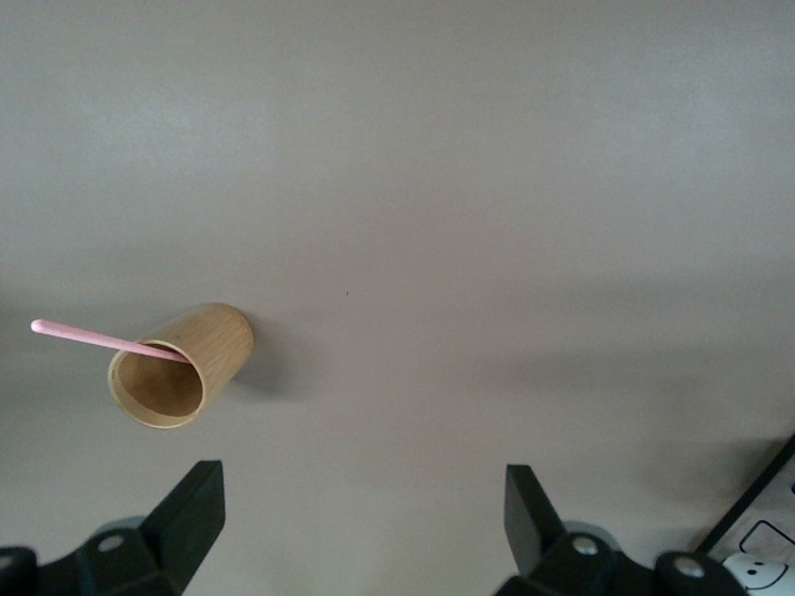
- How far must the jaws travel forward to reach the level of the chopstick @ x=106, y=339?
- 19.2cm.
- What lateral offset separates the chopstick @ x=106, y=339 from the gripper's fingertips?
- Left: 20.4cm.
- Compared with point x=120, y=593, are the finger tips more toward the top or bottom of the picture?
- Top.
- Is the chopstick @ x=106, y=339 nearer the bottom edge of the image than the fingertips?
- No.
